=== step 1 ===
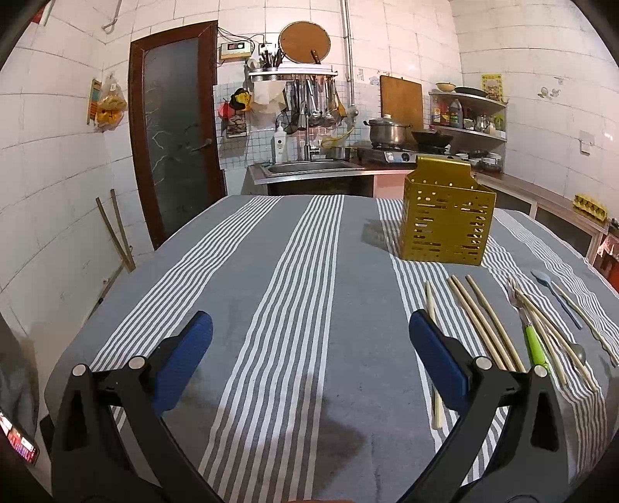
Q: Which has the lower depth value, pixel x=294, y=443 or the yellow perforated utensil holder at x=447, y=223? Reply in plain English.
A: Pixel x=294, y=443 sits closer.
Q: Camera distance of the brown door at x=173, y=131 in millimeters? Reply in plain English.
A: It's about 1266mm away.
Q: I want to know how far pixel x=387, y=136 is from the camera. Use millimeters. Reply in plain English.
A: I'd say 1291mm.
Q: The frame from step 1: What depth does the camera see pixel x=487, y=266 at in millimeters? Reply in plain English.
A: Approximately 333mm.
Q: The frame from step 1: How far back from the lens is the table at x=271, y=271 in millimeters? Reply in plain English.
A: Estimated at 347mm.
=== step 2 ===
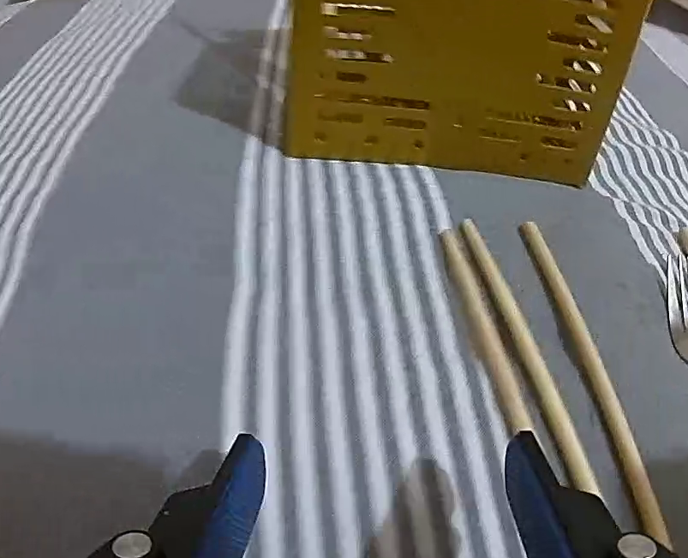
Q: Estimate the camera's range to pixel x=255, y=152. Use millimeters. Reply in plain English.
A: About 240mm from the camera.
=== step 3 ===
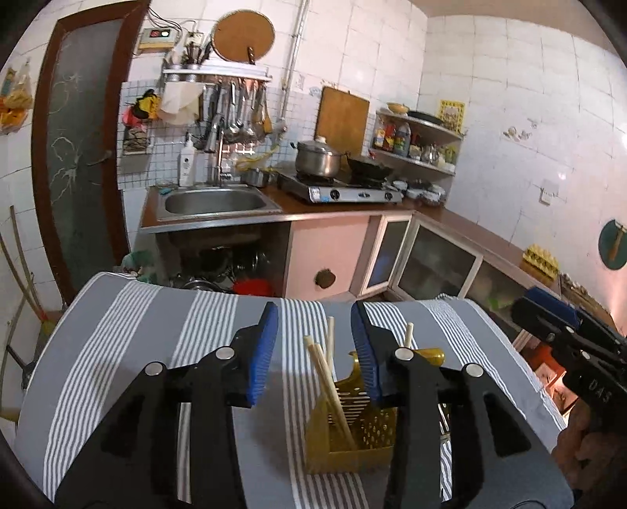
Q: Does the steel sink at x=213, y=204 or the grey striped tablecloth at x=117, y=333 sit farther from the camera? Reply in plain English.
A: The steel sink is the farther one.
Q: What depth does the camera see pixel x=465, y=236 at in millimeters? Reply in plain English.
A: Maybe 1218mm.
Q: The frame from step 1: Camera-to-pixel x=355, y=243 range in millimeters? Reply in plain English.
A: 418mm, roughly.
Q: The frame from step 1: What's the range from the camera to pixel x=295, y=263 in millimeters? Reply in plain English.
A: Looks like 362mm.
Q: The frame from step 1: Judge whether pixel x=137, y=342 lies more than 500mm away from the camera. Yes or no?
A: No.
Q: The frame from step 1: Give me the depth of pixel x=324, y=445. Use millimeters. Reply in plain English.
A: 132mm or so.
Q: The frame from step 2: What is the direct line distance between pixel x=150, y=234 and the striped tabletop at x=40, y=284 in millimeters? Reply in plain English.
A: roughly 48mm
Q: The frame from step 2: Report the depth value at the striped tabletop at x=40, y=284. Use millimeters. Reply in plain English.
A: It's roughly 176mm from the lens.
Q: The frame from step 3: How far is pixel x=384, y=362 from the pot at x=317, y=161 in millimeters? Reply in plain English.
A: ~1185mm
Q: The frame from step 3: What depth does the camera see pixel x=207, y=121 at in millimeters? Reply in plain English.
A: It's roughly 1047mm from the lens.
